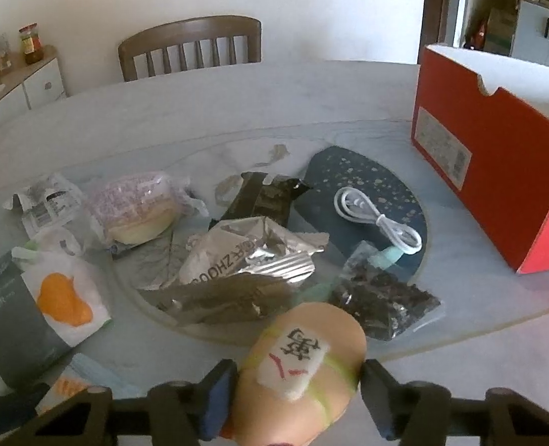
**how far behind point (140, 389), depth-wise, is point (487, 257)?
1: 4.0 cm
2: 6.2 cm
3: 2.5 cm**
2: 6.2 cm

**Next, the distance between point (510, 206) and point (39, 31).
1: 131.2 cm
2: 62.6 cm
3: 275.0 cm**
1: 131.2 cm

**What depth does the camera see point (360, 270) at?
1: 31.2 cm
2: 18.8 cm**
2: 18.8 cm

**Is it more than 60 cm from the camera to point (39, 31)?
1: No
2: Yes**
2: Yes

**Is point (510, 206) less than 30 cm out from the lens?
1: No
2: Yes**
2: Yes

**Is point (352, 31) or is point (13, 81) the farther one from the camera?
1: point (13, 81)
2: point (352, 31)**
2: point (352, 31)

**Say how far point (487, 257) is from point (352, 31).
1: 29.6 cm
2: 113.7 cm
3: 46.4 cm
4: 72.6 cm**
2: 113.7 cm

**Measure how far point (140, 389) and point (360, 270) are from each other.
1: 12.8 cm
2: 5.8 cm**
1: 12.8 cm

